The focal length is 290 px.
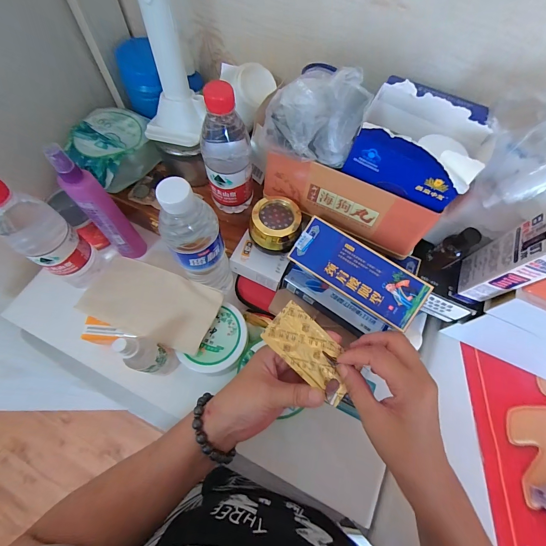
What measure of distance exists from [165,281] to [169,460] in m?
0.20

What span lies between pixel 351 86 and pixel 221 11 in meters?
0.24

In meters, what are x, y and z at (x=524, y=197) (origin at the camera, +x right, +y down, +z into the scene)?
(0.241, -0.073, 0.279)

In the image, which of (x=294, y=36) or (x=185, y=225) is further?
(x=294, y=36)

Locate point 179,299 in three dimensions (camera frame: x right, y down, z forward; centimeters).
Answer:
(-12.1, 3.4, 37.7)

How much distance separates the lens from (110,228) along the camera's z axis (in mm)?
397

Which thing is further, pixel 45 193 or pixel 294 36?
pixel 45 193

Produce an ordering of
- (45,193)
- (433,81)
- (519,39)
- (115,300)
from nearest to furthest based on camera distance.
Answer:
(519,39) < (433,81) < (115,300) < (45,193)

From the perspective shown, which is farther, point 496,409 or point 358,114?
point 496,409

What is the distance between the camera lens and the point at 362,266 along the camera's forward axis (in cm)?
32.7

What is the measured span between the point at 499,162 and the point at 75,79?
0.63 metres

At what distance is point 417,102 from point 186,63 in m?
0.30

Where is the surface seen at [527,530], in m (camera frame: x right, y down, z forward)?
(0.306, 0.308, 0.348)

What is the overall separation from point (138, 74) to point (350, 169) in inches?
13.59

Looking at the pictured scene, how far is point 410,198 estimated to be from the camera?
299 mm

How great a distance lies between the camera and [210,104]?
302 millimetres

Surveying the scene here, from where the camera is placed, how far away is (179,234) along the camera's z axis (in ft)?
0.98

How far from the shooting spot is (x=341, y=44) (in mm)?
336

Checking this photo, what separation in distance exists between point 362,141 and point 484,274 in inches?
8.03

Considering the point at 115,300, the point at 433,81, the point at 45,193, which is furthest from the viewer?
the point at 45,193

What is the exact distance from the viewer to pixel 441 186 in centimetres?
27.4

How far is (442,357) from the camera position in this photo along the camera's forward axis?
0.43 metres

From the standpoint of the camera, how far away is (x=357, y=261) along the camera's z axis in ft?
1.08
